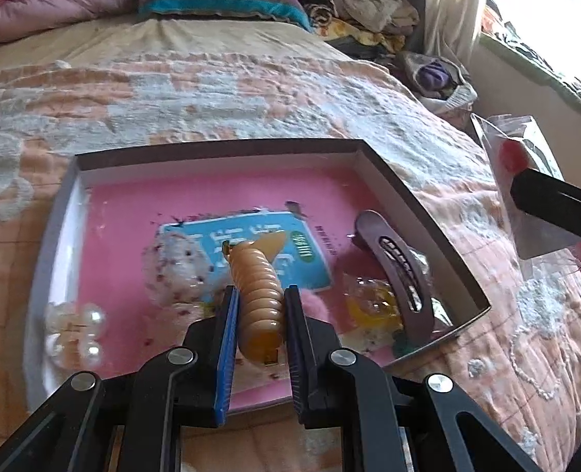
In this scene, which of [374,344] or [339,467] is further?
[374,344]

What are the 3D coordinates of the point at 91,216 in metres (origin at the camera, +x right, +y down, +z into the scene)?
(-0.170, -0.016, 0.234)

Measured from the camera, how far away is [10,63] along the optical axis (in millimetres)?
474

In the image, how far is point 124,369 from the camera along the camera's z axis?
0.161 m

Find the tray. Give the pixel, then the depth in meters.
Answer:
(398,206), 0.299 meters

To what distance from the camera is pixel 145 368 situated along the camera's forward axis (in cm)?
7.1

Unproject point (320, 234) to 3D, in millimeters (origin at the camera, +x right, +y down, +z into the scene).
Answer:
(26, -2, 271)

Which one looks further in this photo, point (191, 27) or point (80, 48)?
point (191, 27)

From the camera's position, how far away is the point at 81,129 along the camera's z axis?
30.7 cm

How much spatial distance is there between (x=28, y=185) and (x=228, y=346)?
11.50 inches

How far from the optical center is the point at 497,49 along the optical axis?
122.1 cm

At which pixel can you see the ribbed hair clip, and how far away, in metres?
(258, 300), 0.113 metres

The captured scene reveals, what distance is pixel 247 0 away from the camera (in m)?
0.861

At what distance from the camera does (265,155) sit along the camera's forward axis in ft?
1.012

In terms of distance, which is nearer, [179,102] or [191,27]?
[179,102]

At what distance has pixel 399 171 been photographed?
37.3cm

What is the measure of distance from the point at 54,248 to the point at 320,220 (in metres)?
0.220

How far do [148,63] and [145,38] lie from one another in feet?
0.911

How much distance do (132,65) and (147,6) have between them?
565 mm
